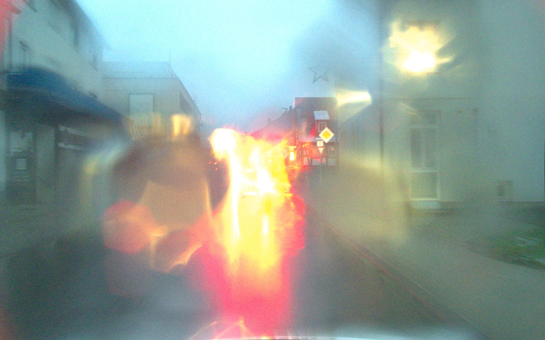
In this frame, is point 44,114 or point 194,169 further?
point 194,169

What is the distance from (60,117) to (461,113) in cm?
1629

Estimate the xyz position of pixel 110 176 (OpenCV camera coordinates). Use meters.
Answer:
(-6.64, 0.35, 18.30)

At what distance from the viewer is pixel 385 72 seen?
45.8 ft

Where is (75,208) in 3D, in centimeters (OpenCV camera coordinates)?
(-780, 153, 1775)

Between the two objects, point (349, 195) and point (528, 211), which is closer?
point (528, 211)

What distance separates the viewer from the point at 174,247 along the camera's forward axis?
8629 mm

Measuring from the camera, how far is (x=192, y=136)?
69.5m

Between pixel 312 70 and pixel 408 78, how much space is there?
33.4 ft

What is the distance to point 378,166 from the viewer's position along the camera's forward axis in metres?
14.0

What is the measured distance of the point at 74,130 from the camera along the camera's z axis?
70.5ft

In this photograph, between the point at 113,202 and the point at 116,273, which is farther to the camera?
the point at 113,202

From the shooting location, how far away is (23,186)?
17.4 metres

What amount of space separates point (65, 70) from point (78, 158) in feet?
18.3

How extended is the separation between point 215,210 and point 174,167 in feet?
106

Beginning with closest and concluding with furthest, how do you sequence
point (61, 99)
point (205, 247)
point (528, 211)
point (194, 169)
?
point (205, 247) → point (528, 211) → point (61, 99) → point (194, 169)

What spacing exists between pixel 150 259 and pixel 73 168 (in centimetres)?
1625

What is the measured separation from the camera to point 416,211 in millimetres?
13298

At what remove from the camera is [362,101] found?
48.1 ft

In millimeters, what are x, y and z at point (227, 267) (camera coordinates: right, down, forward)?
(-759, 1469, 7040)

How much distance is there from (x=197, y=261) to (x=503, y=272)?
4.52 meters

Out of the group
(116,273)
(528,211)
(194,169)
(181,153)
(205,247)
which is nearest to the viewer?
(116,273)

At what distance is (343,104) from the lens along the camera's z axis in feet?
67.8
